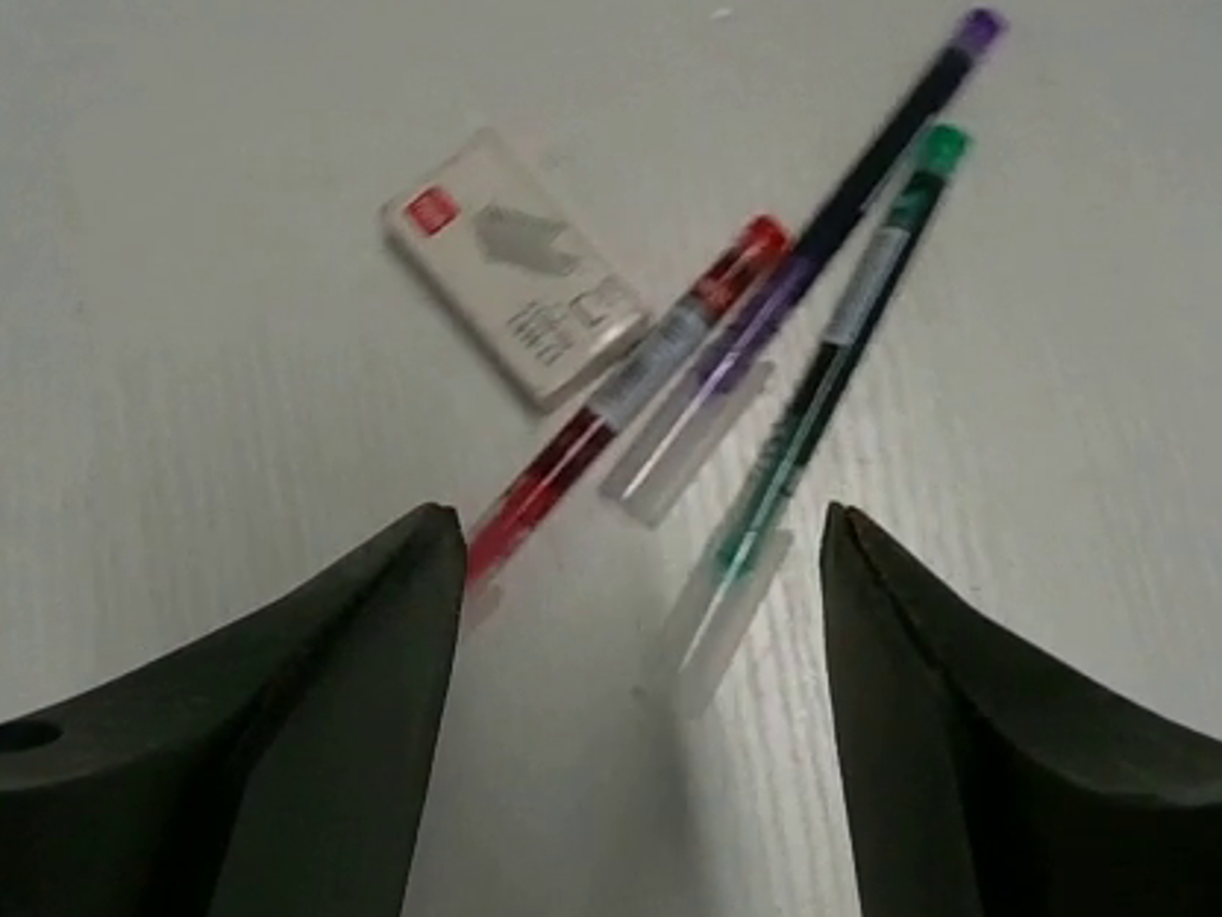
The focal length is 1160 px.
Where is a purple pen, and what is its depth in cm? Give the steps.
Position in the image: (709, 398)
Edges: (626, 506), (1000, 19)
Size in pixels = √((1000 - 626)² + (506 - 19)²) = 614 px
Real size ≈ 14.3 cm
Distance = focal length · real size / size in pixels = 1160 · 14.3 / 614 = 27.0 cm
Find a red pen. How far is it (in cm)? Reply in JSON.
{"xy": [762, 242], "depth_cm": 25.4}
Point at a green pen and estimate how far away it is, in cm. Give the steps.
Position in the image: (735, 568)
Edges: (686, 663), (960, 132)
Size in pixels = √((960 - 686)² + (663 - 132)²) = 598 px
Real size ≈ 13.3 cm
Distance = focal length · real size / size in pixels = 1160 · 13.3 / 598 = 25.8 cm
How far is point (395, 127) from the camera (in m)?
0.26
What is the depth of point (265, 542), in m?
0.24
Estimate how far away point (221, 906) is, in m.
0.07
